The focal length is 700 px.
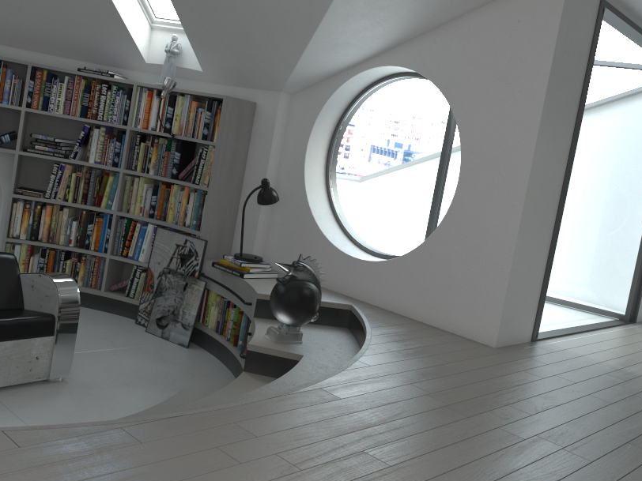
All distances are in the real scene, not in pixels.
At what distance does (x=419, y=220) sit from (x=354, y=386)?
72.1 ft

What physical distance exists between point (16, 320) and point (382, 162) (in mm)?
31886

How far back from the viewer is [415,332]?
4.58 meters

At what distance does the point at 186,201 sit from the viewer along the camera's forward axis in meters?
6.02

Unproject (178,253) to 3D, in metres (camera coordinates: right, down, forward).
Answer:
(-1.20, 0.11, 5.91)

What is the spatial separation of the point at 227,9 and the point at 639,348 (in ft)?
13.2

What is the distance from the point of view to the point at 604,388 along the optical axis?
4033 millimetres

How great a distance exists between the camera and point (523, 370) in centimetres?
412

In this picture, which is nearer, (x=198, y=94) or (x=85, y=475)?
(x=85, y=475)

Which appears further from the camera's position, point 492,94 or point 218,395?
point 492,94

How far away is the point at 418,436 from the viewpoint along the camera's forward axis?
2816mm

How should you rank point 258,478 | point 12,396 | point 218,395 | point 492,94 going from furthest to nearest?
point 492,94
point 12,396
point 218,395
point 258,478

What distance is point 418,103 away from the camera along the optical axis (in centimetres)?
3510

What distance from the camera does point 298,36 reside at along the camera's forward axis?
488cm

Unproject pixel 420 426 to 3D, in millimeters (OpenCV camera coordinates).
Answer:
(409, 767, 2920)

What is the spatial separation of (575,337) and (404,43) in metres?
2.57

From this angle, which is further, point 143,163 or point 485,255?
point 143,163

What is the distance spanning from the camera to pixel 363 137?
35.4 meters

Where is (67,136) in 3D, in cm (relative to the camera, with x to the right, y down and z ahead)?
(-233, -96, 644)

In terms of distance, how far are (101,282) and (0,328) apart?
2.19m

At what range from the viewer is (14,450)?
2.15m

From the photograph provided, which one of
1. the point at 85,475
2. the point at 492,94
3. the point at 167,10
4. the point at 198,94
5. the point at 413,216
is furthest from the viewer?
the point at 413,216

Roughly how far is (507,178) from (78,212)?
402cm
